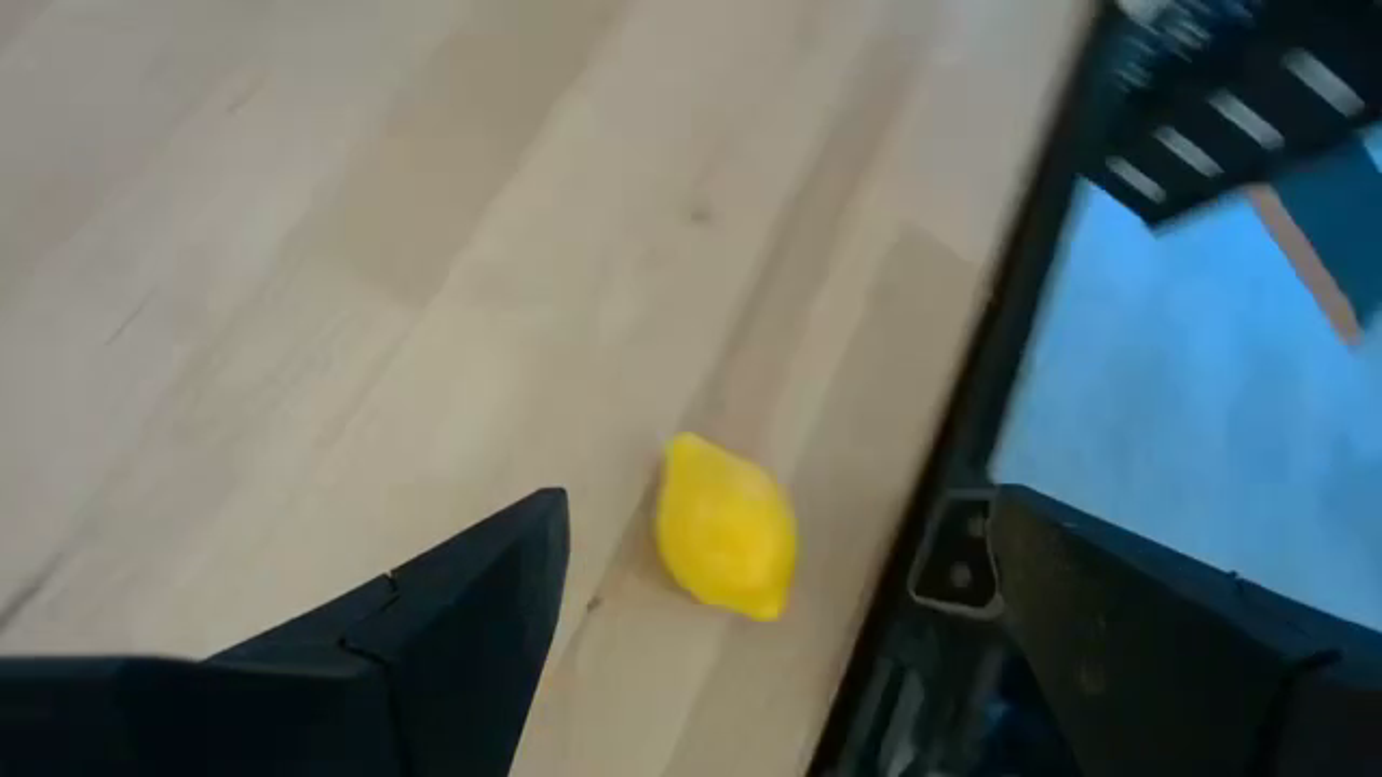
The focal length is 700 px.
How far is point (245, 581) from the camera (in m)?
0.20
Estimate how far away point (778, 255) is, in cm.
27.3
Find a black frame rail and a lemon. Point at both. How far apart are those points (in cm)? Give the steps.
Black frame rail: at (949, 564), depth ≈ 24.7 cm
Lemon: at (726, 525), depth ≈ 21.4 cm
Difference across the image ≈ 8.3 cm
Depth difference = 24.7 − 21.4 = 3.3 cm
Straight-line distance = √(difference across the image² + depth difference²) = √(8.3² + 3.3²) = 8.9 cm
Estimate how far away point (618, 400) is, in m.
0.24
